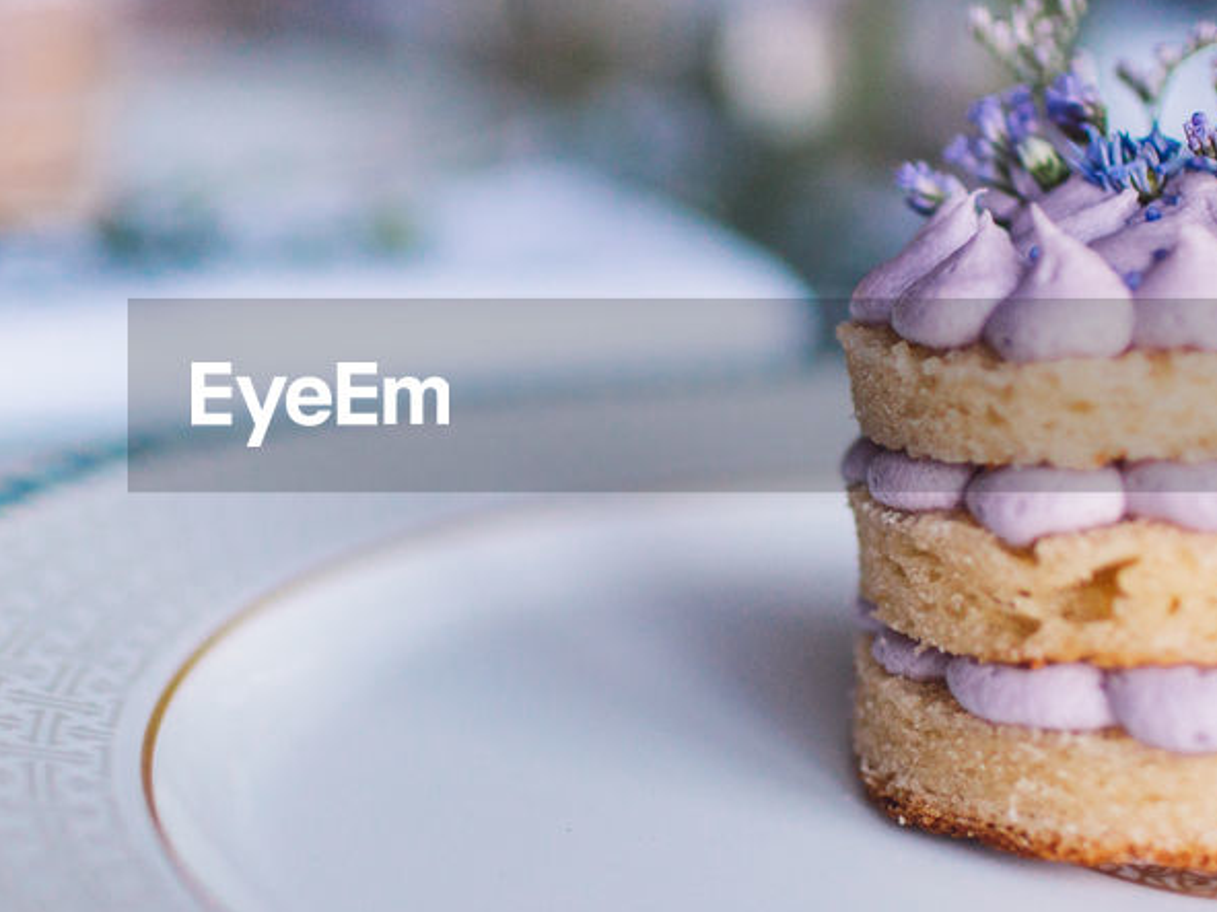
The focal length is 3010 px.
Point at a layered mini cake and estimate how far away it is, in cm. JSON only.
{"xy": [1141, 476], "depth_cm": 35.7}
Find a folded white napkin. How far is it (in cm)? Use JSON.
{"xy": [81, 330], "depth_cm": 47.0}
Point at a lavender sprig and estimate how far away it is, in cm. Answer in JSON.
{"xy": [1154, 157], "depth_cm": 36.8}
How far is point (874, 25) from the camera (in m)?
0.656
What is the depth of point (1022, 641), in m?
0.367
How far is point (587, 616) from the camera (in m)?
0.423
